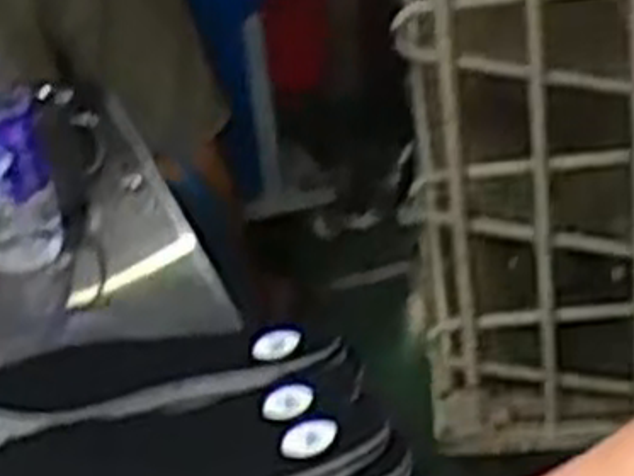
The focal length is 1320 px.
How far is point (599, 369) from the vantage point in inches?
65.37

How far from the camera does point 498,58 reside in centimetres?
148.8

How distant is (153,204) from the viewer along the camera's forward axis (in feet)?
4.020

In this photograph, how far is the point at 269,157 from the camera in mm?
2295

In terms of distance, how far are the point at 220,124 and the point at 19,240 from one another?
1.059m

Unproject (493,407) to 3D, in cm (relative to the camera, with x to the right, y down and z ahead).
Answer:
(22.1, 21.2, 165.8)

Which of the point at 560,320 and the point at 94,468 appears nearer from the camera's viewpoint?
the point at 94,468

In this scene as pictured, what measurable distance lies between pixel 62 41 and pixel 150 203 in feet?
1.985

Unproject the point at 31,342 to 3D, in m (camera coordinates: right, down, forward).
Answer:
(-0.232, 0.085, 1.059)

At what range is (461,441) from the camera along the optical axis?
169.3cm

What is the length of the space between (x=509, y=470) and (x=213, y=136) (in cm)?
73.6

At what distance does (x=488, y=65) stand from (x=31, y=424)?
0.875 metres

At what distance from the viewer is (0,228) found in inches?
40.23

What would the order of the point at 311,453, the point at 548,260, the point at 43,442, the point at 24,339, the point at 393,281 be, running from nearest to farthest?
the point at 311,453 → the point at 43,442 → the point at 24,339 → the point at 548,260 → the point at 393,281

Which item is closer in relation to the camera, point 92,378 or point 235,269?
point 92,378

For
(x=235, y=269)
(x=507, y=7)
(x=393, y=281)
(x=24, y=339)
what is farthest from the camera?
(x=393, y=281)

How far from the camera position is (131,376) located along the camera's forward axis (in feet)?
2.508

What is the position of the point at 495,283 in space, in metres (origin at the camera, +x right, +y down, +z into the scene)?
(0.219, 0.056, 1.637)

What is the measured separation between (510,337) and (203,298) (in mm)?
677

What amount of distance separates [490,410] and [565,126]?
37.9 cm

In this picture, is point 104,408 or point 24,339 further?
point 24,339

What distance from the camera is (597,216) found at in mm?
1582

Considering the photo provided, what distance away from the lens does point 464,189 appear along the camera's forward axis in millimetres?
1550
